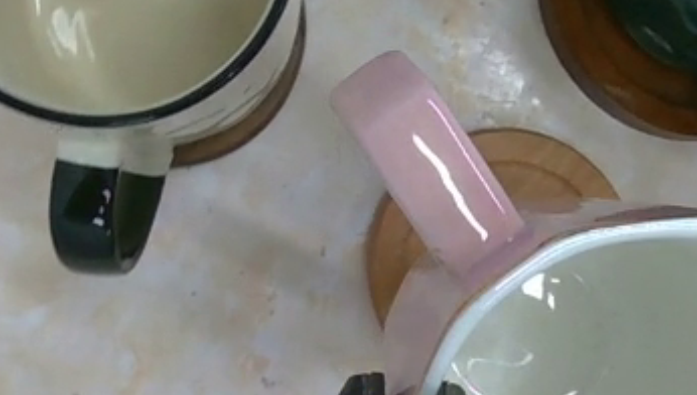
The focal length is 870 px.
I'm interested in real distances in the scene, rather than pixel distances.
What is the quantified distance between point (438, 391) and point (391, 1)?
0.192 meters

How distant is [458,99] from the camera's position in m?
0.293

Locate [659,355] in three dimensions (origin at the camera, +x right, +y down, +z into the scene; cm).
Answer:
(6.3, 3.2, 16.9)

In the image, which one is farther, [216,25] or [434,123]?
[216,25]

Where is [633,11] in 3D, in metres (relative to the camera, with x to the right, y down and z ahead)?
(0.087, -0.056, 0.267)

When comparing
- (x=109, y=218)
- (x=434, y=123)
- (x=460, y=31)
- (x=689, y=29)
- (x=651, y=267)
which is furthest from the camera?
(x=460, y=31)

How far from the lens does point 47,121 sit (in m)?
0.195

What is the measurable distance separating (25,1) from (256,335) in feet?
0.406

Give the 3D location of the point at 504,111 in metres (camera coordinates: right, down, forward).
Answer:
(0.053, -0.028, 0.294)

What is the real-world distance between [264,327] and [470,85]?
10.5 cm

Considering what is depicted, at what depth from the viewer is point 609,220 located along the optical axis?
128mm

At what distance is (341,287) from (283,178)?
1.59 inches

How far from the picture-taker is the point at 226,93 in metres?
0.205

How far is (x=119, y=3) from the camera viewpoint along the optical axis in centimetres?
28.7

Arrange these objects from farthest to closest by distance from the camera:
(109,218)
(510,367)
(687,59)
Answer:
(687,59), (109,218), (510,367)

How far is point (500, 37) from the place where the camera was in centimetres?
29.5

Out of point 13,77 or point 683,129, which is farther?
point 683,129

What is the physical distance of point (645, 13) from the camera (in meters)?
0.261

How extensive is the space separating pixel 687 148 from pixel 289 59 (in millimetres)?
141

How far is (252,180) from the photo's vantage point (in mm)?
288

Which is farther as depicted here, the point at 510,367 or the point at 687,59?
the point at 687,59

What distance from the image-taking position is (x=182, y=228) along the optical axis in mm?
286

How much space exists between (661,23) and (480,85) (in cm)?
6.2
